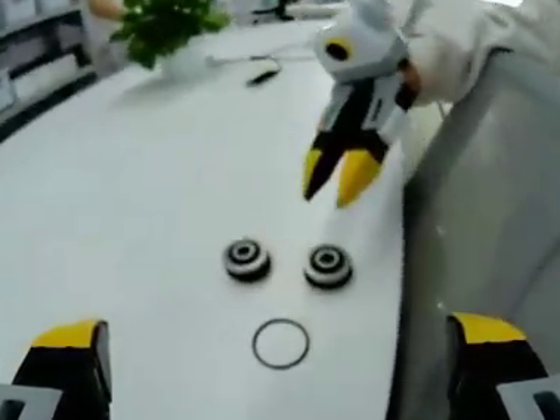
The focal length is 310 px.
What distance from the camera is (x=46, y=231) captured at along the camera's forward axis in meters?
0.36

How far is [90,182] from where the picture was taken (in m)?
0.45

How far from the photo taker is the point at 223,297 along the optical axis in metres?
0.27

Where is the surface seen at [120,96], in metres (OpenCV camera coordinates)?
(-0.506, -0.347, 0.847)

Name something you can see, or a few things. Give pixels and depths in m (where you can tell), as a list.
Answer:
- loose black rubber ring (281, 340)
- potted green plant (164, 21): 0.685 m

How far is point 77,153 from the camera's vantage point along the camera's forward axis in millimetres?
552

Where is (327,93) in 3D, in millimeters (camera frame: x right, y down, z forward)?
(102, -245, 628)

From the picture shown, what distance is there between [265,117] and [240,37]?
3.502 feet

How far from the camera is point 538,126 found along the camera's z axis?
0.545ft

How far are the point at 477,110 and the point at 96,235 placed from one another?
1.506 feet

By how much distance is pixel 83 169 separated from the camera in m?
0.49

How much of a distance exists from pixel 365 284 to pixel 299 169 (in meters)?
0.20

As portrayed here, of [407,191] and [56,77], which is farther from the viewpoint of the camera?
[56,77]

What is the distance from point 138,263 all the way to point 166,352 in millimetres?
115

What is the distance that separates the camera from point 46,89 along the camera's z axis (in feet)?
5.73

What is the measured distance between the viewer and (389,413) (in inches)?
7.26

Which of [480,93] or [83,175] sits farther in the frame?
[83,175]

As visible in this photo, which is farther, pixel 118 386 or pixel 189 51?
pixel 189 51
